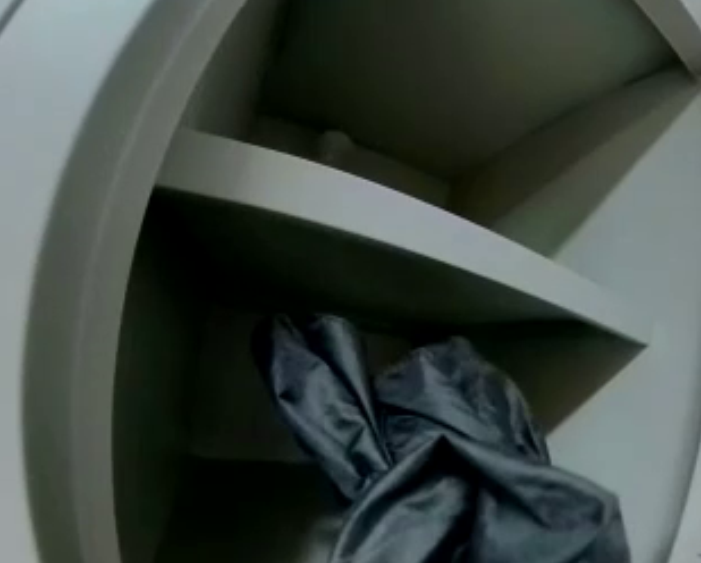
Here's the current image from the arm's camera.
(1) Estimate the distance between the camera and the shelf seen at (404, 250).
Solution: 0.138 metres
(2) Between the spot at (205, 182) and the spot at (566, 350), which is nearer the lens?
Solution: The spot at (205, 182)
(3) I need to know if the spot at (590, 205) is closer than 0.1 metres to the camera. Reply YES or NO.
Solution: NO
(4) The spot at (543, 282) — depth?
Solution: 0.152 metres
